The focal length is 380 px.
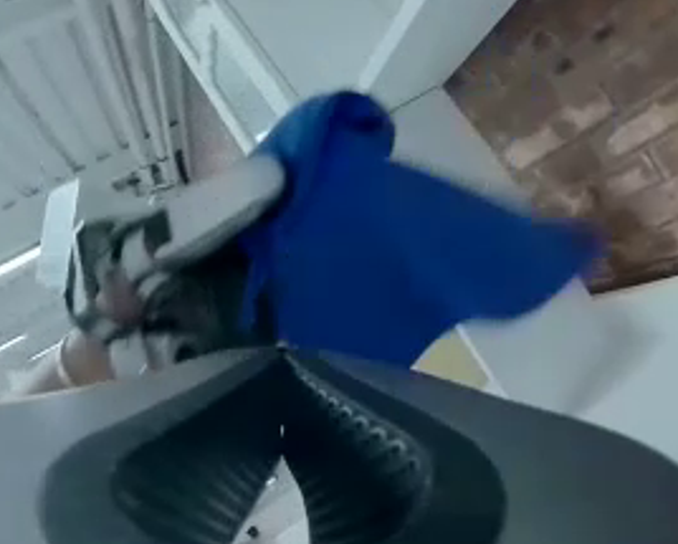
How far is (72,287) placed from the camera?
0.18 metres

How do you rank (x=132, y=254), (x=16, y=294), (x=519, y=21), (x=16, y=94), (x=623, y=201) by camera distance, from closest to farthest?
(x=132, y=254) → (x=519, y=21) → (x=623, y=201) → (x=16, y=94) → (x=16, y=294)

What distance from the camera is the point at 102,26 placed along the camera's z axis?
51.09 inches

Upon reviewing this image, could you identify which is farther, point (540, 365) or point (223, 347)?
point (540, 365)

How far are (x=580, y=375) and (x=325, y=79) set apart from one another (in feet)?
1.89

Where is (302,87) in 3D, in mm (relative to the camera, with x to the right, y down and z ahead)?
(-47, -251, 479)

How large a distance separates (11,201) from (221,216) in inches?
146.78

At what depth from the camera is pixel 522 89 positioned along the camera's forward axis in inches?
20.98

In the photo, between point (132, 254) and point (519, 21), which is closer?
point (132, 254)

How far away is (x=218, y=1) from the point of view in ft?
1.52

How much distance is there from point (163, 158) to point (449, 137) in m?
2.88

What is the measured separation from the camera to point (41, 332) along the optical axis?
3.63 meters

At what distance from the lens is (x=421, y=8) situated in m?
0.26

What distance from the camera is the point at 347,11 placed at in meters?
0.53

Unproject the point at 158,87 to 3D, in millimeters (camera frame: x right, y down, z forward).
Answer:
(-1085, -1075, 1942)

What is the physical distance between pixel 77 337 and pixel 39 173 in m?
3.35

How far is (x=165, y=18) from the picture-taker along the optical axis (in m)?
0.69

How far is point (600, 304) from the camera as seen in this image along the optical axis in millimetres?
577

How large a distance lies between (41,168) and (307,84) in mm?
3137

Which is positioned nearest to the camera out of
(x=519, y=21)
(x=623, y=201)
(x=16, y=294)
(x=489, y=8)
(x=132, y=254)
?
(x=132, y=254)

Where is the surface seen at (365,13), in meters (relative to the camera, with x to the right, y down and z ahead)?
(0.055, -0.421, 0.541)

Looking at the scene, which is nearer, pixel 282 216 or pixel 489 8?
pixel 282 216

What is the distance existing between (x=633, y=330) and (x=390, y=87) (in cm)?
51.8
